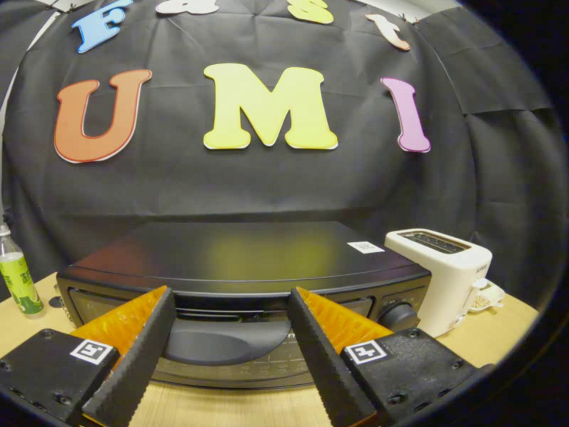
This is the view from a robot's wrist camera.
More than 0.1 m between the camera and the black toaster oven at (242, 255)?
Yep.
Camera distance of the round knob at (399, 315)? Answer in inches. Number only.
6.3
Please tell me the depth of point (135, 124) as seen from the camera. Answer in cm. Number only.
44.4
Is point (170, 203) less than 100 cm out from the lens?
Yep.
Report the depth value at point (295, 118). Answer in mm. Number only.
559
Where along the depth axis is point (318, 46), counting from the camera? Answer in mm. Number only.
585
